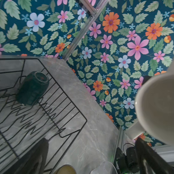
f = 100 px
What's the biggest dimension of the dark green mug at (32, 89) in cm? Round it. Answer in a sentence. The estimate for the length of the dark green mug at (32, 89) is 13 cm.
